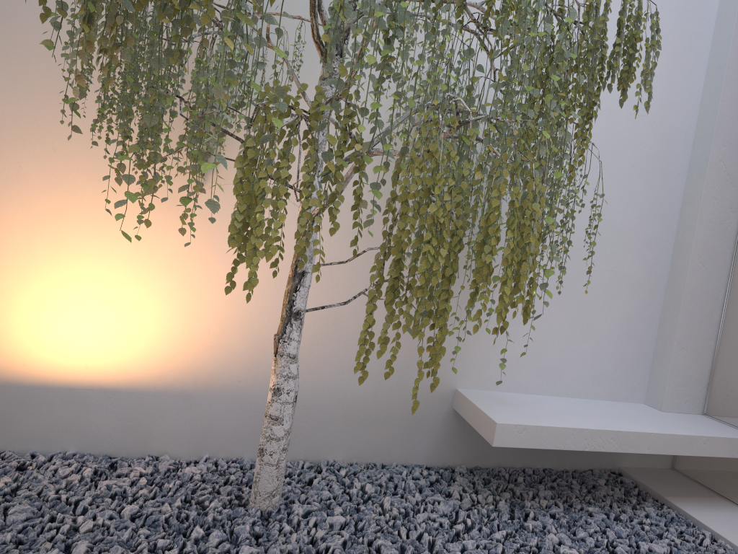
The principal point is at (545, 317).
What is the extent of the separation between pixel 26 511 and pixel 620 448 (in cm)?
221

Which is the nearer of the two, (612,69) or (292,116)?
(292,116)

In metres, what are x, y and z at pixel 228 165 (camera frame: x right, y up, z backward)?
(-1.37, 0.67, -2.66)

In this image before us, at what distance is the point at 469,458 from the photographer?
3.23 m

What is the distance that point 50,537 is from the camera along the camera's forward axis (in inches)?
73.7

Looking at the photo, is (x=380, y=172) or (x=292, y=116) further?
(x=380, y=172)

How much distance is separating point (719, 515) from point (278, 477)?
6.72 ft

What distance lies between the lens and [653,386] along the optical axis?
355 centimetres

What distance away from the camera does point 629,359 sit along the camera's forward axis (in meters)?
3.54

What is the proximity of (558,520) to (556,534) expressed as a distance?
7.3 inches

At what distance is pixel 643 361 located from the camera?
3579mm

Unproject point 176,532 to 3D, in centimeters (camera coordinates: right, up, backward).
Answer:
(-121, -72, -203)

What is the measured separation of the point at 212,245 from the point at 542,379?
1.74 meters

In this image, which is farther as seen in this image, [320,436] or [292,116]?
[320,436]

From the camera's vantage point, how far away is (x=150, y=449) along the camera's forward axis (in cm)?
266

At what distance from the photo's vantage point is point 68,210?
2.46m

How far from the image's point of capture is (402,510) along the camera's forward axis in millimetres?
2485

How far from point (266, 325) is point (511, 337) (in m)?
1.20

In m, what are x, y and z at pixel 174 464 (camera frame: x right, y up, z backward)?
(-1.57, -0.63, -2.62)

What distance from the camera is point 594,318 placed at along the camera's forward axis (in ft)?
11.2

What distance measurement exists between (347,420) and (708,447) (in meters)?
1.77

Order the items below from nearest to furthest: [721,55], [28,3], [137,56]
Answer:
[137,56] → [28,3] → [721,55]

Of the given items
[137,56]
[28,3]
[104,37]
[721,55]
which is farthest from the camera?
[721,55]
